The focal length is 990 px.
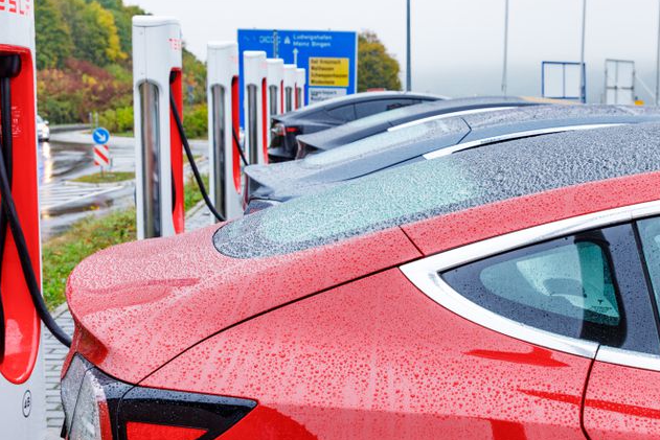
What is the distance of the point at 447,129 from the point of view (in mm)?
5969

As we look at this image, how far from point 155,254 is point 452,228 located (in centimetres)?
86

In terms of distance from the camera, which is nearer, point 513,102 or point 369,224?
point 369,224

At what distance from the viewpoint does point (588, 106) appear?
610 cm

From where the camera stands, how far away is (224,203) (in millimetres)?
11878

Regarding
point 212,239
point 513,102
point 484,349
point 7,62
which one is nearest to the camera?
point 484,349

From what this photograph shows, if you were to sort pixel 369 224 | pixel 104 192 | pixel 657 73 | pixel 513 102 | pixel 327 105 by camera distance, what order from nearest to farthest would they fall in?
pixel 369 224, pixel 513 102, pixel 327 105, pixel 104 192, pixel 657 73

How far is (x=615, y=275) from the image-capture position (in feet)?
5.81

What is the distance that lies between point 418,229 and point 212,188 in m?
10.2

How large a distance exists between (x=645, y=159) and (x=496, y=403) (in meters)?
0.68

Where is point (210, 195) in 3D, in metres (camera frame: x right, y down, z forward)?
(-1.92, -0.39, 16.16)

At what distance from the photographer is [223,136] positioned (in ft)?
37.2

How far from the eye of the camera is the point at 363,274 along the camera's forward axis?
6.14ft

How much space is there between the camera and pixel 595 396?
1661 mm

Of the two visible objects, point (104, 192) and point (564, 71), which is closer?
point (104, 192)

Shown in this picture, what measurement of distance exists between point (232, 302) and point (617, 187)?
769 mm

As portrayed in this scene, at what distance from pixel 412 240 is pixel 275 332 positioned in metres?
0.31

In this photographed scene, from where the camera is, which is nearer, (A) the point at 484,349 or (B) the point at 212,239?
(A) the point at 484,349

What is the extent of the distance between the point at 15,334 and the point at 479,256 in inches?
103

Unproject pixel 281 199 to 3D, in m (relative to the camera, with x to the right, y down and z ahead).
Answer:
(-0.23, -0.10, 4.83)

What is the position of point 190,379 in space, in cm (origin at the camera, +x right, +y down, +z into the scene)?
(-24, 28, 178)

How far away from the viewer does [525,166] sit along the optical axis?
225 centimetres

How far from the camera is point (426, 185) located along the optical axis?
236cm
